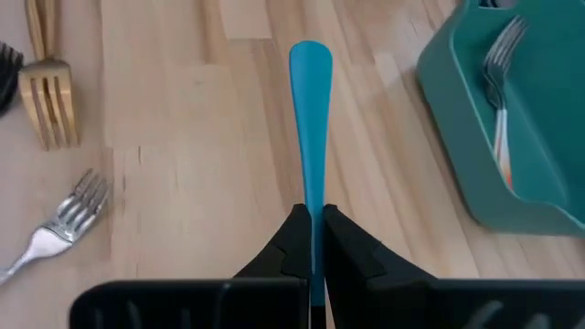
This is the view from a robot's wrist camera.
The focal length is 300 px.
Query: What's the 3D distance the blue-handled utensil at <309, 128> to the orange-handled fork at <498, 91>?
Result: Straight line: 25.8 cm.
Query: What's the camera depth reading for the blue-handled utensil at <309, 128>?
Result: I'd estimate 11.8 cm.
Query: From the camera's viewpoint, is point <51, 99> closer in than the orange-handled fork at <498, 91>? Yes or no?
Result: Yes
